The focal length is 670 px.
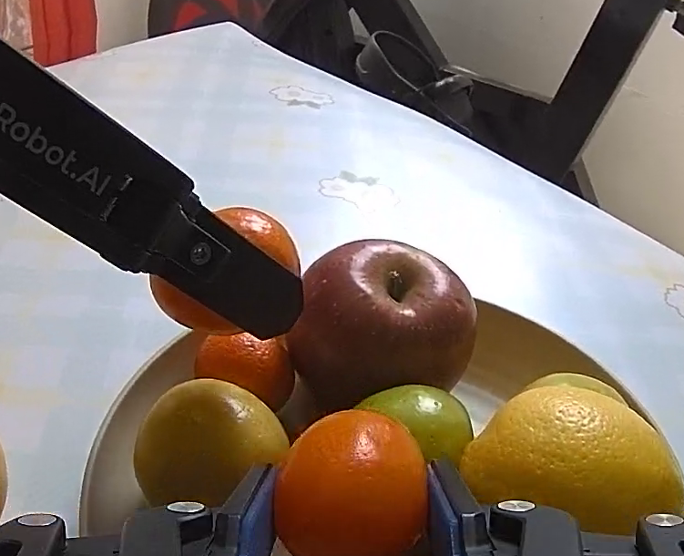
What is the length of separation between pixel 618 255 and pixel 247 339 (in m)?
0.239

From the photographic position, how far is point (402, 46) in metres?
0.708

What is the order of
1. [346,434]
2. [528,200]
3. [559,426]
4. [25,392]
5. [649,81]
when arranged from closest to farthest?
1. [346,434]
2. [559,426]
3. [25,392]
4. [528,200]
5. [649,81]

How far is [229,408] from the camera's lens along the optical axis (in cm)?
19.2

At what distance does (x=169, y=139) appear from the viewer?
0.418 meters

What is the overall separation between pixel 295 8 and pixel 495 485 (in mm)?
867

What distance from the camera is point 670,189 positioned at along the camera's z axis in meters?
0.990

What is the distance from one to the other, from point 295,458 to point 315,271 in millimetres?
109

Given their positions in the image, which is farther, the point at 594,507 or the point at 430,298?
the point at 430,298

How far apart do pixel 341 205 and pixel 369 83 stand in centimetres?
34.6

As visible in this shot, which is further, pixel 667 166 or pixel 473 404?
pixel 667 166

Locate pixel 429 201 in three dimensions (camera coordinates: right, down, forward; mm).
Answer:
(50, -44, 388)

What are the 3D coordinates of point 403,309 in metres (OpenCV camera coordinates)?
(0.020, 0.010, 0.219)

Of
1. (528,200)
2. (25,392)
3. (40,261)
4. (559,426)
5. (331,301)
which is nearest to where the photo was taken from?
(559,426)

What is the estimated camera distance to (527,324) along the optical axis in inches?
10.41

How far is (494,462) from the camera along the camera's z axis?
0.166 meters

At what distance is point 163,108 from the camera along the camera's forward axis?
1.491 ft

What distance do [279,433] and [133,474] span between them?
0.053 m

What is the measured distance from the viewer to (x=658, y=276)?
1.171ft

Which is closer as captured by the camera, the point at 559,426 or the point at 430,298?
the point at 559,426

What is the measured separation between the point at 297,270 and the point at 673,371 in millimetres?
204

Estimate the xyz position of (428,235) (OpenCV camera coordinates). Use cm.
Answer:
(4.6, -2.3, 35.9)

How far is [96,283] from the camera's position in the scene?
30.3cm
